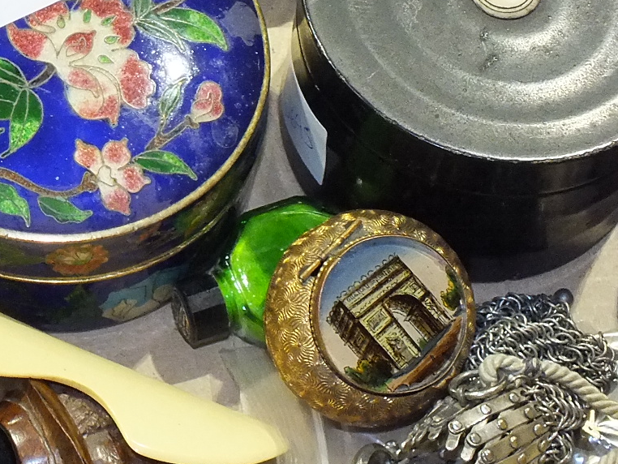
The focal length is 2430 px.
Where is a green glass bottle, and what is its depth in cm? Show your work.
Location: (242, 273)
Edges: (186, 340), (304, 196)
Apparent size = √((304 - 186)² + (340 - 196)²) = 186 px
Physical size ≈ 5.0 cm
Distance from the camera = focal length × physical size / apparent size = 2430 × 5.0 / 186 = 65.3 cm
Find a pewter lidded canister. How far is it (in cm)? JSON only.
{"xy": [491, 42], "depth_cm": 62.6}
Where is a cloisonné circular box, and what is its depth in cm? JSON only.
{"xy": [57, 86], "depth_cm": 63.7}
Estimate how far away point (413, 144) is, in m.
0.617
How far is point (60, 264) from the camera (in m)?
0.626
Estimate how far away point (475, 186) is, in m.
0.623
